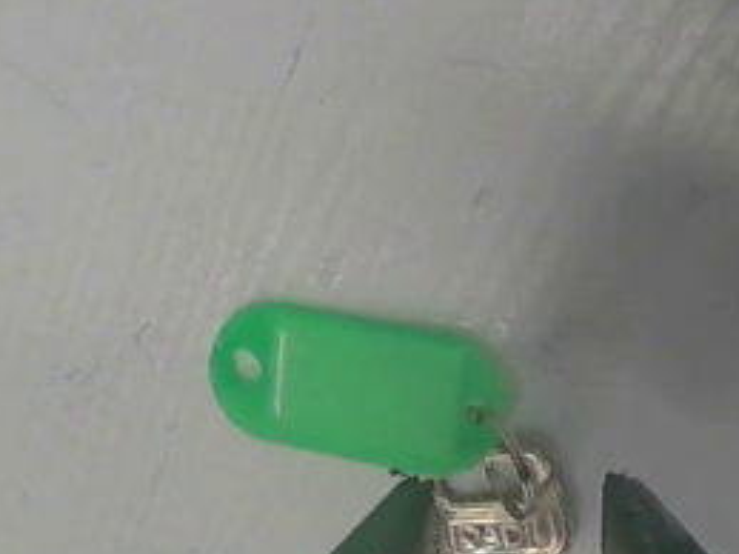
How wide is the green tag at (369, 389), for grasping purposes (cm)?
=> Close to 2.2 centimetres.
